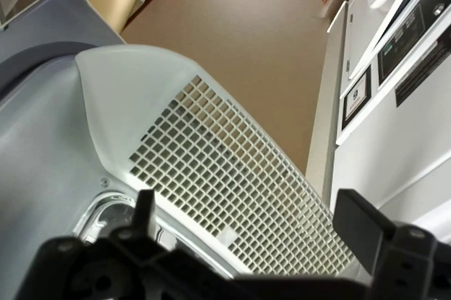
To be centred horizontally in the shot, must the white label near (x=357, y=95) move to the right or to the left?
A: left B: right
A
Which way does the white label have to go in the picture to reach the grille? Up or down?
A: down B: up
A
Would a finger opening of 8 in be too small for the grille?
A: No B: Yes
A
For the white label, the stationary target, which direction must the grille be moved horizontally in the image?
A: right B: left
A
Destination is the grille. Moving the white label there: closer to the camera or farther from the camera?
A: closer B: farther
A
